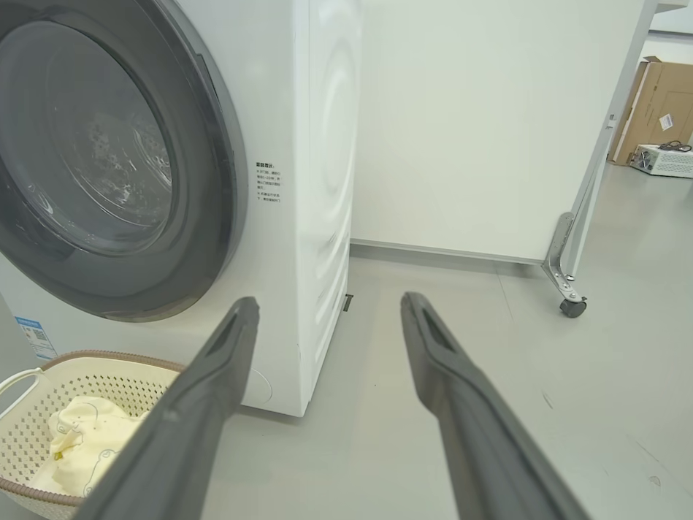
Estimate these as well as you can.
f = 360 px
(1) Which of these is closer to the viewer: pixel <138, 307> or the cardboard box at <672, 113>?
1: pixel <138, 307>
2: the cardboard box at <672, 113>
Solution: 1
(2) How far would I have to move to get from the cardboard box at <672, 113> to pixel <453, 39> in a straight line?
1: 5416 mm
2: 2581 mm
3: 11365 mm
4: 23847 mm
Solution: 2
(3) What's the depth to pixel <280, 422>?
1: 164 mm
2: 643 mm
3: 1275 mm
4: 324 mm
Solution: 2
(4) nearer the camera? pixel <552, 227> or pixel <236, 502>
1: pixel <552, 227>
2: pixel <236, 502>
Solution: 2
(5) At what distance from the camera does pixel <453, 39> appear?
1: 861 mm
2: 563 mm
Solution: 1
(6) Guess how far pixel <41, 305> is from the lens.
1: 348 mm
2: 115 mm
3: 606 mm
4: 200 mm
Solution: 3
(7) What's the spatial distance between pixel <552, 227> and pixel <14, 191>?
1: 1198 mm
2: 797 mm
3: 2710 mm
4: 1802 mm
Solution: 1
(8) depth of pixel <14, 191>
1: 934 mm
2: 491 mm
Solution: 2
